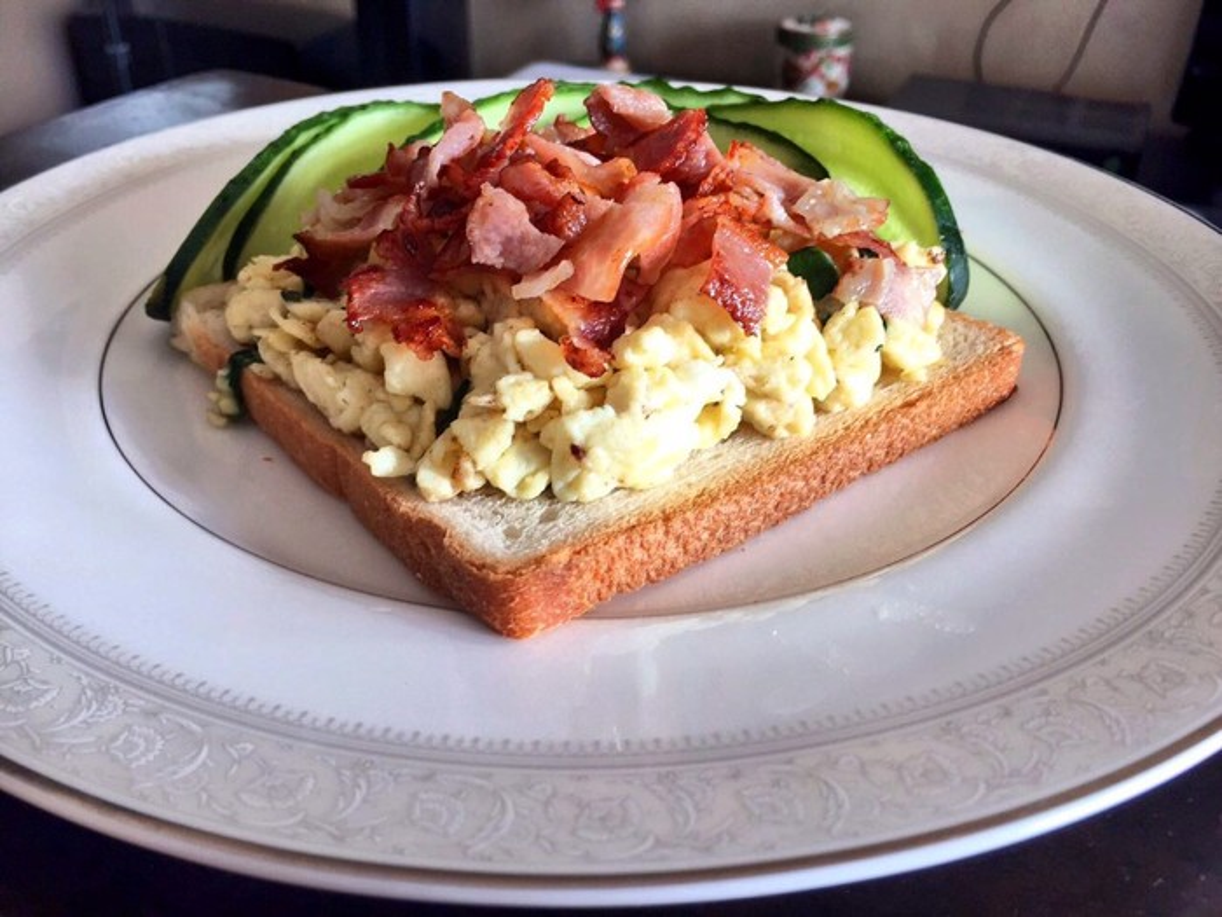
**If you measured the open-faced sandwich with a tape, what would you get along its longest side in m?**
0.142

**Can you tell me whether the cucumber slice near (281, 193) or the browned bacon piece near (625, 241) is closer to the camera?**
browned bacon piece

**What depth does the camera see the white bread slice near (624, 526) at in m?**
0.279

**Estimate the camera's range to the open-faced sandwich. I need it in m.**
0.278

